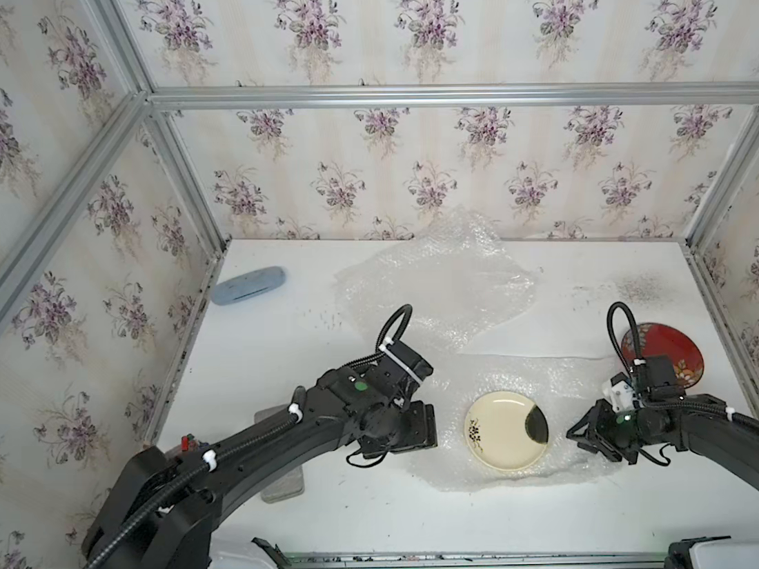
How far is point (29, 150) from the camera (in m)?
0.71
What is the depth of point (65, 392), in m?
0.78
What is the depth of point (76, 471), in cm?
79.9
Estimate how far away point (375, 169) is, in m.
1.11
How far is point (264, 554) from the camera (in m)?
0.65
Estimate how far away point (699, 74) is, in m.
0.96
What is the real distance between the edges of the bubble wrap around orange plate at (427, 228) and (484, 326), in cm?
29.0
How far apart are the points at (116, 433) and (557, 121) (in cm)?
100.9
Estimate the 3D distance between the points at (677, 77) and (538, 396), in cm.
67.0
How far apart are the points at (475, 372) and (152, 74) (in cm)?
82.1
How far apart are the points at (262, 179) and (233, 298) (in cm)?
27.3
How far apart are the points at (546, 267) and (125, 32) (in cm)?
92.9
